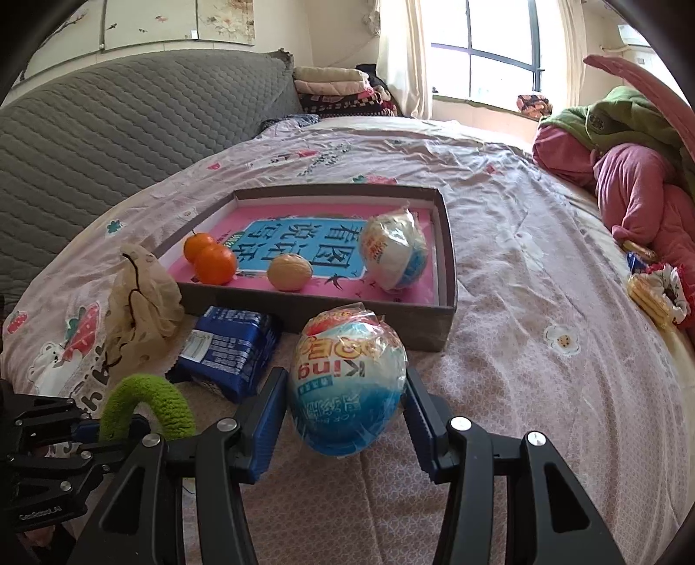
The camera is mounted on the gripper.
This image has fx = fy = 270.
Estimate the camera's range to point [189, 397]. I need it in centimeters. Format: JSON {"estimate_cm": 14.5}
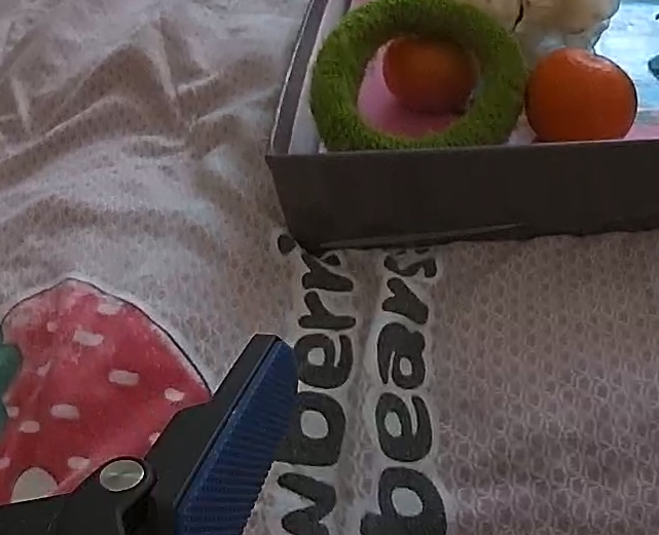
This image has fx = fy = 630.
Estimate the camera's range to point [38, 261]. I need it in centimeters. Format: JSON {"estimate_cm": 20.8}
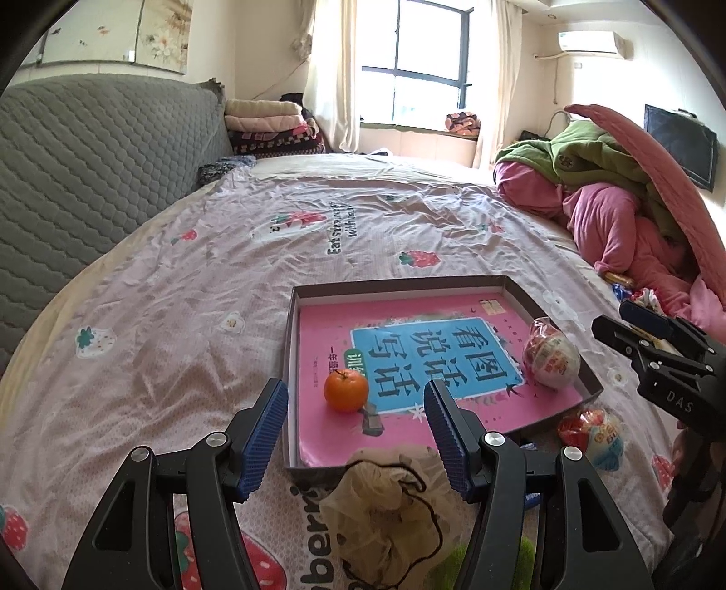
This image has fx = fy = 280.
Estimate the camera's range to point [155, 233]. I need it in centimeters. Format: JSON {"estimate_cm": 51.4}
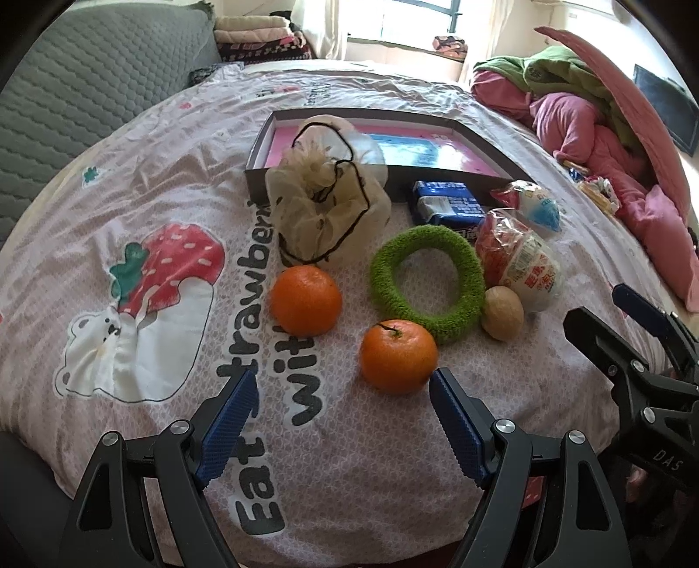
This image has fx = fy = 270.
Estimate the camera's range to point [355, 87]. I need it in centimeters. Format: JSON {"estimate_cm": 55.0}
